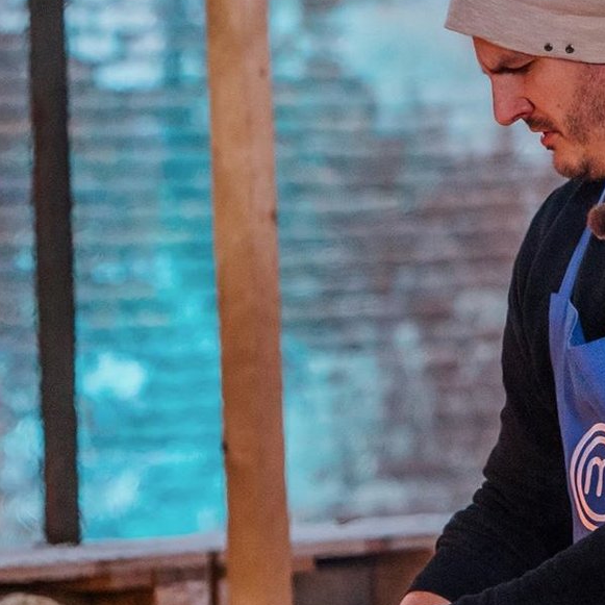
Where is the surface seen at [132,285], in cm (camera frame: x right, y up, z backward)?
(-43, 4, -727)

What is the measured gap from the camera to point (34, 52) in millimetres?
7077

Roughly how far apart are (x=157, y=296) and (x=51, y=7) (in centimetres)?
79

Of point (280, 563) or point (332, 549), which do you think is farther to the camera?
point (332, 549)

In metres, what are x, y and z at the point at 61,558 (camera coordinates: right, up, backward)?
(-0.56, -0.60, -6.73)

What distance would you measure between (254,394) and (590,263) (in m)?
2.25

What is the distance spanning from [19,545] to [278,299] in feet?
5.02

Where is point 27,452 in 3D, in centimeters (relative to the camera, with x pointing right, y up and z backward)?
(-68, -37, -715)

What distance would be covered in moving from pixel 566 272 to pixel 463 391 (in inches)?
163

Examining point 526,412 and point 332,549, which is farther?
point 332,549

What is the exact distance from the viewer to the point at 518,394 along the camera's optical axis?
394cm

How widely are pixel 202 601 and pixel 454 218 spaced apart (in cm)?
150

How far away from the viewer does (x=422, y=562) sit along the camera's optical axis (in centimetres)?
730

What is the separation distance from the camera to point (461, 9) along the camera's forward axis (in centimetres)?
336

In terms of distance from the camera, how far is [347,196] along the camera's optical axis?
762 centimetres

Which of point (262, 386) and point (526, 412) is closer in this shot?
point (526, 412)

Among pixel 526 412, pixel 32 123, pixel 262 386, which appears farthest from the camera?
pixel 32 123

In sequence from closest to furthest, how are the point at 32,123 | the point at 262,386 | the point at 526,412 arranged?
the point at 526,412, the point at 262,386, the point at 32,123

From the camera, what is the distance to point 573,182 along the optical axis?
3.87 metres

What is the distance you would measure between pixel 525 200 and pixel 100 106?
4.36 feet

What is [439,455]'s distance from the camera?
25.6ft

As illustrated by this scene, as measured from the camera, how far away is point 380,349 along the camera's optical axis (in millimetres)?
7676

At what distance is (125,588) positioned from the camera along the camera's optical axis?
6.83 meters
